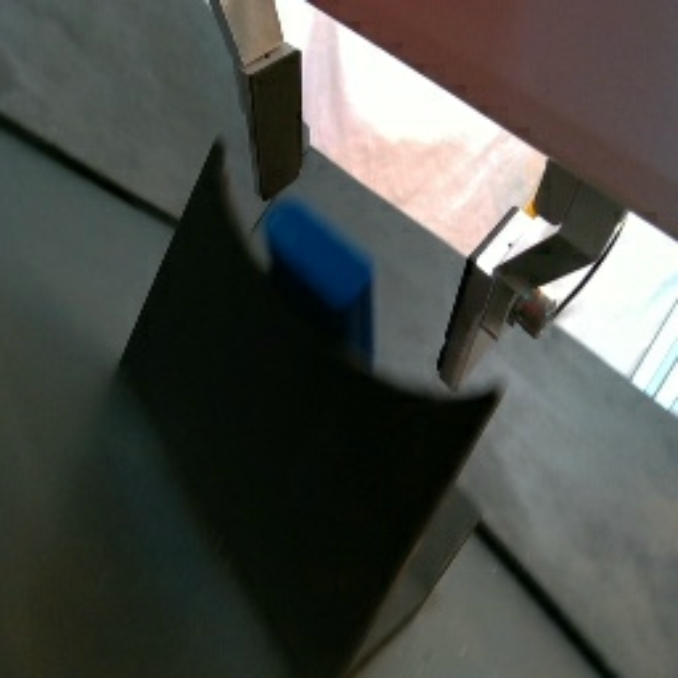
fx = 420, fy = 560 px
> Point (223, 170) or point (496, 401): which one is nearer the camera?
Point (496, 401).
> Compare the depth of point (38, 152) and point (59, 403); which is closer to the camera?
Point (59, 403).
> What distance is point (472, 27) from the camera at?
About 7.4 cm.
> Out of point (125, 33) and point (586, 621), which one is the farther away?
Point (125, 33).
> Distance from point (38, 152) to point (472, 27)?
About 32.6 cm.
> Tell me how far it is between point (125, 33) and point (59, 403).
About 33.2 cm.
